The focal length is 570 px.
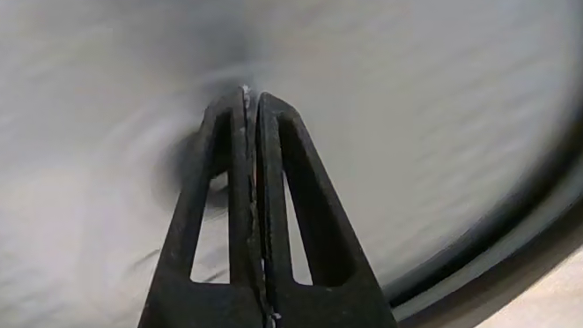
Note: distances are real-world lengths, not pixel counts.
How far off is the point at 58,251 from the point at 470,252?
0.177 meters

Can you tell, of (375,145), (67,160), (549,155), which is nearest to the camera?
(67,160)

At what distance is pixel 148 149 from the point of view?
16.6 cm

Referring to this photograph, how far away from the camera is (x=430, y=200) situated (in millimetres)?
232

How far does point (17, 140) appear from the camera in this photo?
0.485 feet

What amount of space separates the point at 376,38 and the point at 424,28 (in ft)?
0.050

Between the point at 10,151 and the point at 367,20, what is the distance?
0.106 meters

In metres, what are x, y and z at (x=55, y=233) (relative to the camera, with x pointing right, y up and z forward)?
(-0.074, -0.022, 0.173)

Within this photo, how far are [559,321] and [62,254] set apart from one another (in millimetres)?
538

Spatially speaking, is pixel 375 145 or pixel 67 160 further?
pixel 375 145

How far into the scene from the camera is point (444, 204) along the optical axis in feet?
0.780

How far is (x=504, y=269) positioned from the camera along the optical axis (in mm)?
273

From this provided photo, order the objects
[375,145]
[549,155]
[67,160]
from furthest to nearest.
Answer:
[549,155] → [375,145] → [67,160]

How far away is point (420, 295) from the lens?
27.2cm

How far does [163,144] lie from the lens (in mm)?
167

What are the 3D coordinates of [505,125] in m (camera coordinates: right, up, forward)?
(0.074, 0.014, 0.218)

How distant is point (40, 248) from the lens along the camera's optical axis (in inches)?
6.88

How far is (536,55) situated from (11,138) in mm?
164

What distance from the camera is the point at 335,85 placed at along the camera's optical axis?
6.90 inches

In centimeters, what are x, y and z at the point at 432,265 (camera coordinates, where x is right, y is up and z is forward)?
(6.0, -4.4, 26.7)

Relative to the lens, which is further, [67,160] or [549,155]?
[549,155]

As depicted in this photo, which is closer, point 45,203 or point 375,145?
point 45,203

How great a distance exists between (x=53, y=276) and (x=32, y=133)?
0.059 m
